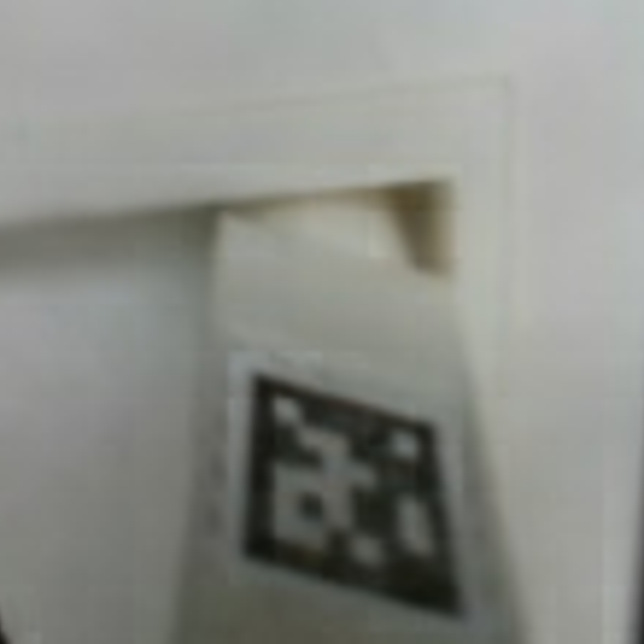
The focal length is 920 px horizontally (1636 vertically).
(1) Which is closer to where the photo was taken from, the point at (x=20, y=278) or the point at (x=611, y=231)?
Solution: the point at (x=611, y=231)
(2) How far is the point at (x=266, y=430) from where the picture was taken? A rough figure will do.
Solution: 97 mm
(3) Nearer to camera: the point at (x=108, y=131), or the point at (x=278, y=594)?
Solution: the point at (x=278, y=594)
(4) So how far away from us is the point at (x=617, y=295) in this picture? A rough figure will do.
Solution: 119 mm
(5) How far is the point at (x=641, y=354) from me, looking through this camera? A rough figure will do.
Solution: 121 mm
